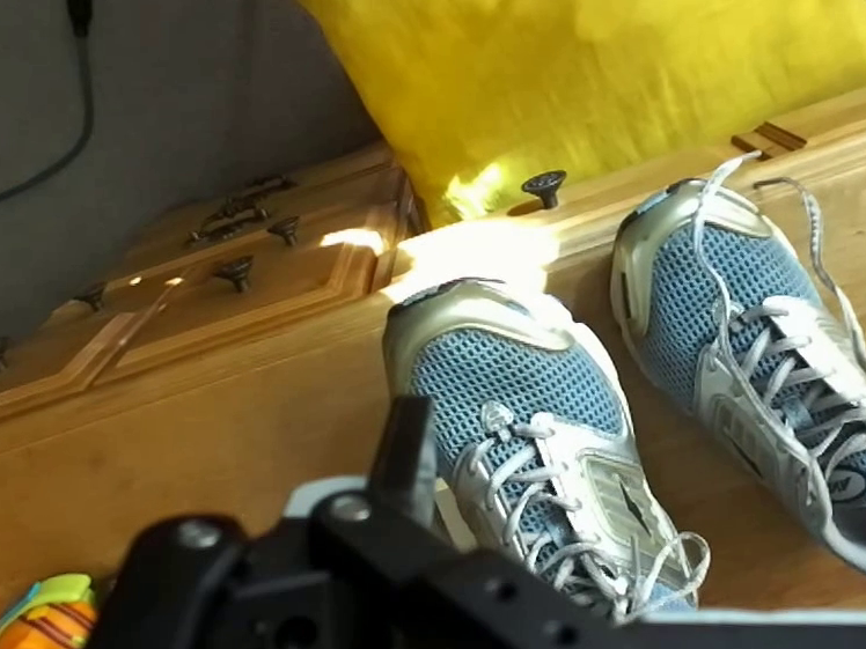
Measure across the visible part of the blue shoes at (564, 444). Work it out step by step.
Real size ≈ 9.7 cm
Opposite edges: (458, 506), (629, 407)
Apparent size = √((629 − 458)² + (506 − 407)²) = 198 px
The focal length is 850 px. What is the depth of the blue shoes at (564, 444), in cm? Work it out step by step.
Depth = focal length × real size / apparent size = 850 × 9.7 / 198 = 41.6 cm
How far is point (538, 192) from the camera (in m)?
0.540
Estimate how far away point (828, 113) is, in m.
0.541
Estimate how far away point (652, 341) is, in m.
0.445
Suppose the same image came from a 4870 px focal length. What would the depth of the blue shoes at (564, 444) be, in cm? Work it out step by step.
Depth = focal length × real size / apparent size = 4870 × 9.7 / 198 = 238.6 cm
